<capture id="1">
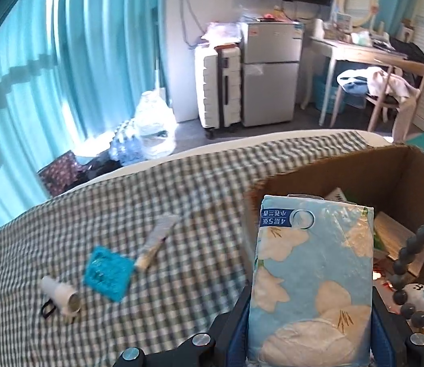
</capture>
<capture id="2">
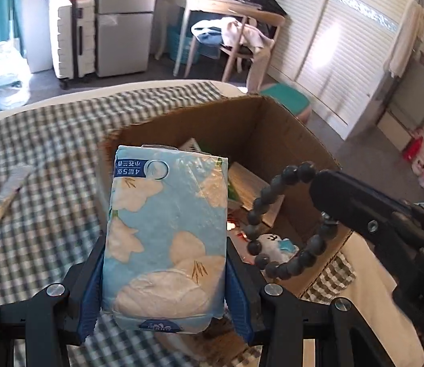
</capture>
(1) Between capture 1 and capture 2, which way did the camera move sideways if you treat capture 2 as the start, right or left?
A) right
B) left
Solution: B
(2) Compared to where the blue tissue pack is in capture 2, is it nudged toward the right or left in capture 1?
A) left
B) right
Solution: B
